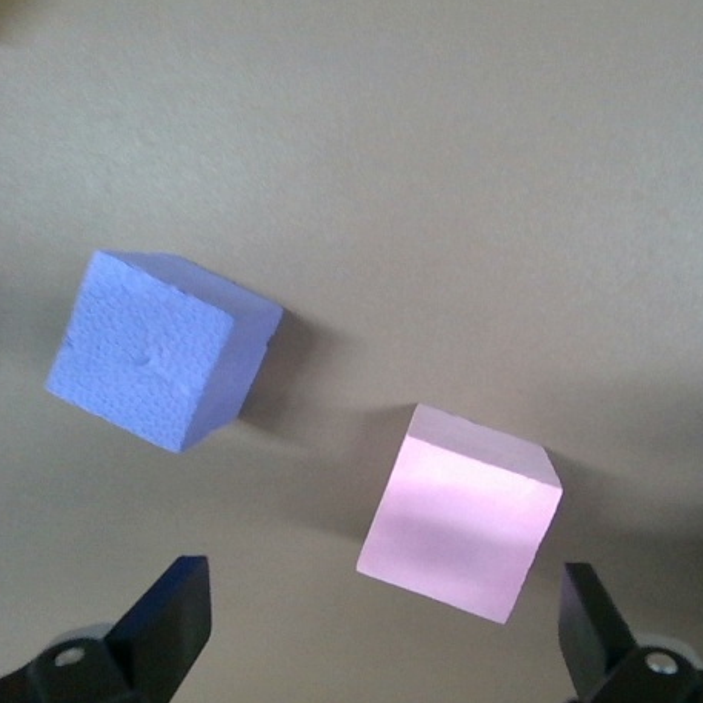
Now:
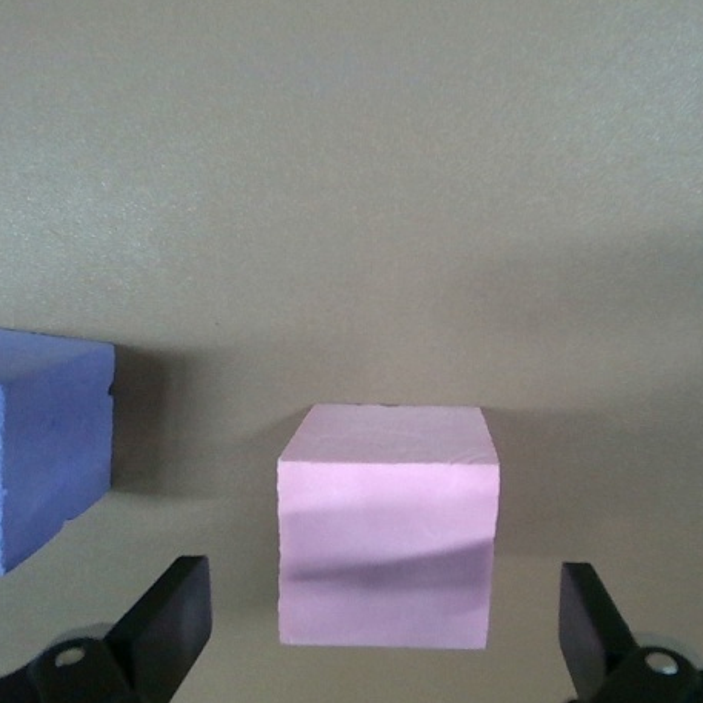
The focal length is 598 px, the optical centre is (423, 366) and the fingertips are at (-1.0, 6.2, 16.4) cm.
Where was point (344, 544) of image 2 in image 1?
[434, 511]
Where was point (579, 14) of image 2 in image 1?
out of view
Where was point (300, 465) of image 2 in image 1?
[421, 443]
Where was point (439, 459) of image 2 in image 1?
[519, 472]
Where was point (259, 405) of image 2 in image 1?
[375, 389]
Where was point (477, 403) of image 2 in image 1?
[541, 443]
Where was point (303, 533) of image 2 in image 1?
[406, 492]
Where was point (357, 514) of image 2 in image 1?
[450, 492]
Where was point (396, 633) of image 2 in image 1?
[444, 590]
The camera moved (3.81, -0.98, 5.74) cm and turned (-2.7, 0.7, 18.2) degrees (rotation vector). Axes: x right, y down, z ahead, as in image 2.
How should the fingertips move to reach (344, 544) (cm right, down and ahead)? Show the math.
Match in image 1: (434, 511)
Lens distortion: small
With the camera's turn undone = (434, 511) rotated by (2.7, -0.7, -18.2) degrees = (467, 472)
Parallax in x = 467 - 344 = 123 px
Pixels from centre = 467 - 423 = 44 px
Depth = (focal length × move right - pixels from centre × move ahead) / parallax = (598 × 3.81 - 44 × 5.74) / 123 = (2278.38 - 252.56) / 123 = 2025.82 / 123 = 16.5 cm
Right of the camera = (x - centre x) × depth / focal length = (344 - 423) × 16.5 / 598 = -2.2 cm
Down from the camera = (y - centre y) × depth / focal length = (544 - 366) × 16.5 / 598 = 4.9 cm
Offset = (right, down, depth) - fingertips = (-2.2, 4.9, 16.5) - (-1.0, 6.2, 16.4) = (-1.2, -1.3, 0.1) cm
Would the fingertips close on that exact spot? maybe
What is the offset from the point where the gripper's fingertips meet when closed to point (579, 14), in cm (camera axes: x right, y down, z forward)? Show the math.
Match in image 1: out of view, so can't triangulate
Estimated depth ≈ 19.6 cm
Right of the camera ≈ 5.2 cm
Down from the camera ≈ -11.7 cm
Offset = (right, down, depth) - fingertips = (5.2, -11.7, 19.6) - (-1.0, 6.2, 16.4) = (6.2, -17.9, 3.2) cm
Would the fingertips close on that exact spot? no
